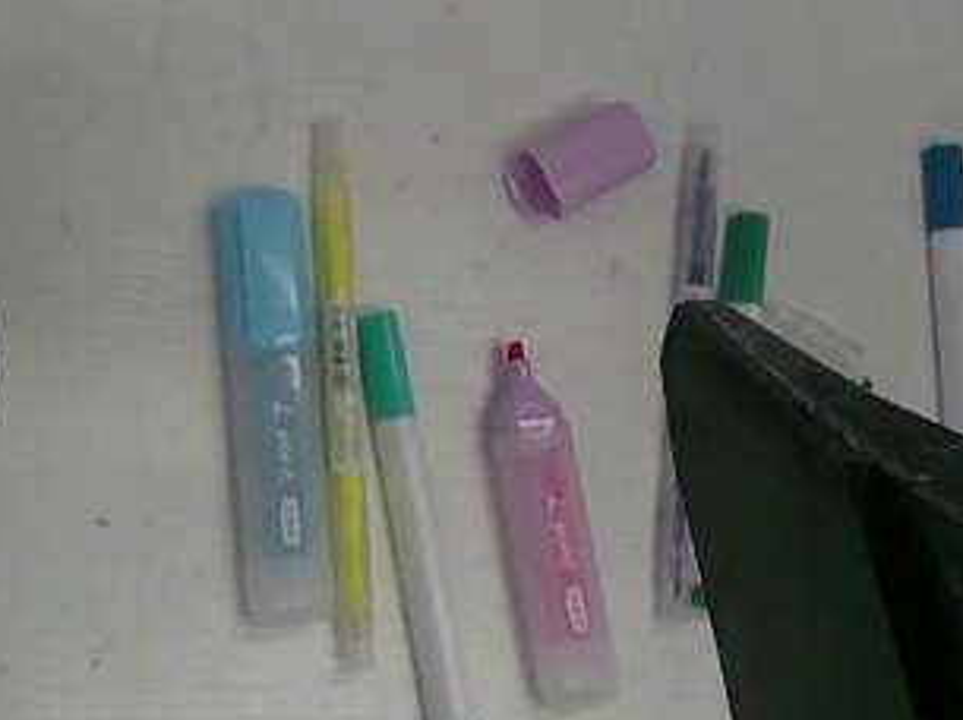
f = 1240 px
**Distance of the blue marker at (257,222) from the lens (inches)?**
13.6

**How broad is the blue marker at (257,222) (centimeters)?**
2.4

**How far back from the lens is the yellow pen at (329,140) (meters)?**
0.366

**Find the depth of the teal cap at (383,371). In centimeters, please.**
35.2

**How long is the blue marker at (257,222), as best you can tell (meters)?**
0.118

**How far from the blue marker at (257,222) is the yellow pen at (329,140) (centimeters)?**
3.7

